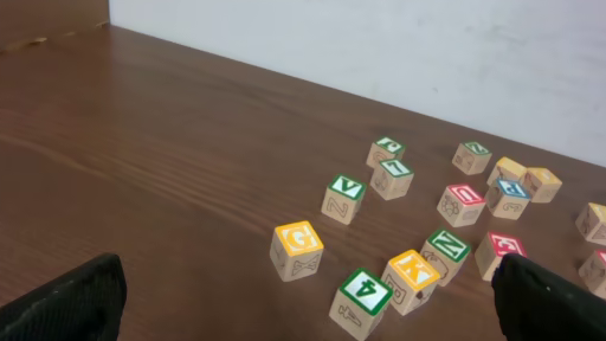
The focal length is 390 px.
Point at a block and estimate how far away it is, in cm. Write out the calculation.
Location: (363, 294)
Endpoints: (342, 327), (378, 279)
Apparent span = sqrt((378 - 342)^2 + (327 - 279)^2) = 60 px
Real span ≈ 4.1 cm
Depth = focal length * real span / apparent span = 390 * 4.1 / 60 = 26.6 cm
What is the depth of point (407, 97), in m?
0.610
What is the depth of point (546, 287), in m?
0.077
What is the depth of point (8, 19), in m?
0.528
